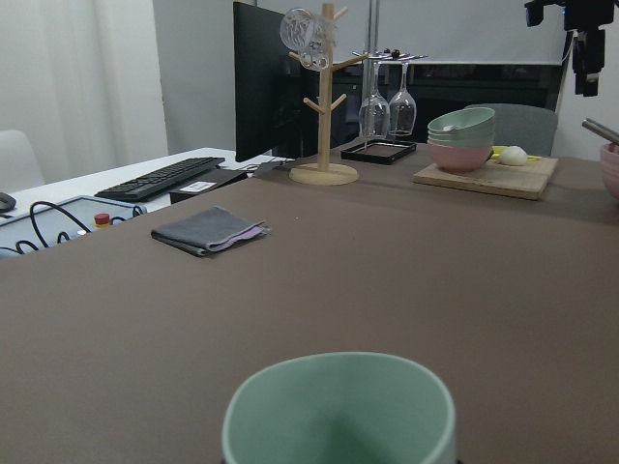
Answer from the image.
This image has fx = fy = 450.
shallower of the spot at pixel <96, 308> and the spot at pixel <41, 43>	The spot at pixel <96, 308>.
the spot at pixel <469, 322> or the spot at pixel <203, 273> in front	The spot at pixel <469, 322>.
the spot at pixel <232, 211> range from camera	75 centimeters.
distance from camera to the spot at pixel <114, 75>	204 centimeters.
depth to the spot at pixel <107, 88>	205 centimeters.
